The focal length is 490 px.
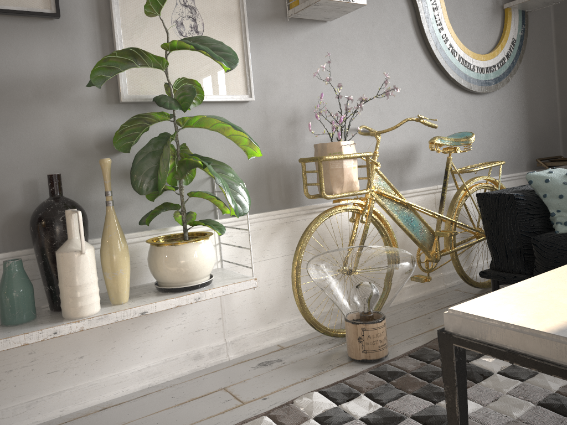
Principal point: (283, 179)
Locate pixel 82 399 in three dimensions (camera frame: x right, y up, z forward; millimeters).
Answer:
(-719, -790, 1756)

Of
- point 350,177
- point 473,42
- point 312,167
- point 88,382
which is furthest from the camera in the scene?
point 473,42

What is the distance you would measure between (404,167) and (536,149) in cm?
132

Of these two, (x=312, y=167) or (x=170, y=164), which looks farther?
(x=312, y=167)

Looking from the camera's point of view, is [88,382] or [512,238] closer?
[88,382]

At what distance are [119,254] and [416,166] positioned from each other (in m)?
1.75

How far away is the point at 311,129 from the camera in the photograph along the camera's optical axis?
7.11ft

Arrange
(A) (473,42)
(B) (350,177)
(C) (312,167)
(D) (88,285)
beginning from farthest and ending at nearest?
1. (A) (473,42)
2. (C) (312,167)
3. (B) (350,177)
4. (D) (88,285)

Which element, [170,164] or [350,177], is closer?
[170,164]

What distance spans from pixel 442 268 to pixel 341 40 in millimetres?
1426

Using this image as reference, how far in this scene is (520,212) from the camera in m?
2.19

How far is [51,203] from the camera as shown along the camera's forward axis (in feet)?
5.21

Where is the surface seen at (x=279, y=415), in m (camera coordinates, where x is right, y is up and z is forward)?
(-0.01, -0.75, 1.55)

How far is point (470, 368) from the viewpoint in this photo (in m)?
1.74

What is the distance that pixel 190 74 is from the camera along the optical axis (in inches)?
78.7

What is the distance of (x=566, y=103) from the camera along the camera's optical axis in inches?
140

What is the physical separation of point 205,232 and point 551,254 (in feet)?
4.62

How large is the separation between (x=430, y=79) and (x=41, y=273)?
224 cm

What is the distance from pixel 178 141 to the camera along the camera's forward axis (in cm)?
177

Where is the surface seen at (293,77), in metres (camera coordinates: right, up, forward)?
(0.05, 0.48, 2.31)

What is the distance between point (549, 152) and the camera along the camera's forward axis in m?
3.52

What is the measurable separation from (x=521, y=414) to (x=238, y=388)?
3.09 feet

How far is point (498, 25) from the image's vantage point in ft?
10.5
